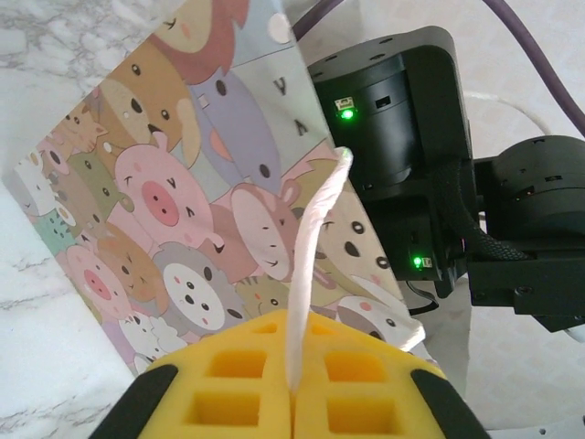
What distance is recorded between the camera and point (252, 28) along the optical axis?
0.422ft

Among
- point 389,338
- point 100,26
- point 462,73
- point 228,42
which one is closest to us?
point 228,42

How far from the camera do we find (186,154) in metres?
0.17

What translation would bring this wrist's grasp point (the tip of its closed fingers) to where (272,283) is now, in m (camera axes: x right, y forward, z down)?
(-0.011, 0.092, 0.005)

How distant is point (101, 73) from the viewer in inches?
13.96

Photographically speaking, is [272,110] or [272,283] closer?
[272,110]

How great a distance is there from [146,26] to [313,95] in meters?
0.39

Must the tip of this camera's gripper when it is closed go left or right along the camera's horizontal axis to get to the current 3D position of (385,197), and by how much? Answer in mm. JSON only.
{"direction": "right", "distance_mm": 42}

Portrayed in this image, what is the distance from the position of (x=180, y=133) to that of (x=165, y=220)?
0.06 meters

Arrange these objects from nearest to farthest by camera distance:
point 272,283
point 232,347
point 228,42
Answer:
1. point 232,347
2. point 228,42
3. point 272,283

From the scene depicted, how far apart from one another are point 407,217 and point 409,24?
1.682 feet

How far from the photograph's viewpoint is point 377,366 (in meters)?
0.07

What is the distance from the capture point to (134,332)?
27.7 cm

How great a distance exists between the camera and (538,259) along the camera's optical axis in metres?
0.14

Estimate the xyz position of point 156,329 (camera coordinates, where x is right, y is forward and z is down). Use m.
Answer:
(-0.098, 0.259, 0.081)

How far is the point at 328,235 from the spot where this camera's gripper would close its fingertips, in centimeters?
6.2

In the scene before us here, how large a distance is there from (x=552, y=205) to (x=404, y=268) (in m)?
0.07

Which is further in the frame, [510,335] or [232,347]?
[510,335]

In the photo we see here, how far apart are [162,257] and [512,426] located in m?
0.79

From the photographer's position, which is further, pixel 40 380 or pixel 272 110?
pixel 40 380

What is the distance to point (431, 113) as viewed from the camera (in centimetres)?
14.3

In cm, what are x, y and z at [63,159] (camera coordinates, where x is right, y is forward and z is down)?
(-14.0, 21.8, -3.6)

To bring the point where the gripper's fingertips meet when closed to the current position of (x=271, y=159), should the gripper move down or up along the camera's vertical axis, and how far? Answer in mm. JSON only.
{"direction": "up", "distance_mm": 54}

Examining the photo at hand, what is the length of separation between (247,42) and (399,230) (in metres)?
0.11

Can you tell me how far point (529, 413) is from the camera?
65.9 cm

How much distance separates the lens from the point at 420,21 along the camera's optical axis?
54.9 cm

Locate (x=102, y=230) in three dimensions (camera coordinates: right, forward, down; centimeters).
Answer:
(-12.3, 23.3, 0.8)
